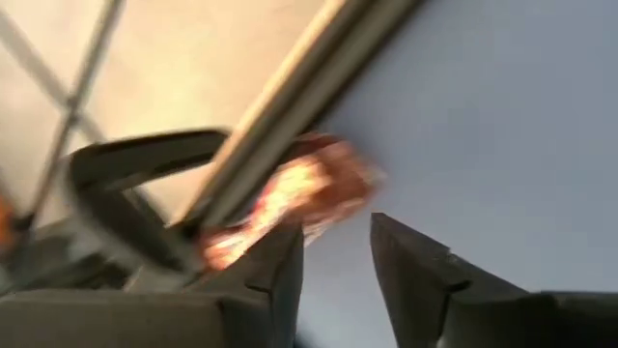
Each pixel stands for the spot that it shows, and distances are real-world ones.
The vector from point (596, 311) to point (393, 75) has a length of 10.0 centimeters.
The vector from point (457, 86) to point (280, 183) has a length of 7.3 centimeters.
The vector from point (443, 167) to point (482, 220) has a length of 2.5 centimeters.
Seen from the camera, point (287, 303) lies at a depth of 7.3 centimeters.
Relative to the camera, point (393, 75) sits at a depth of 11.9 centimeters.
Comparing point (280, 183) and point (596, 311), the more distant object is point (280, 183).
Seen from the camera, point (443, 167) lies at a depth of 12.0 centimeters.
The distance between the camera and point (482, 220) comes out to 11.8 centimeters.
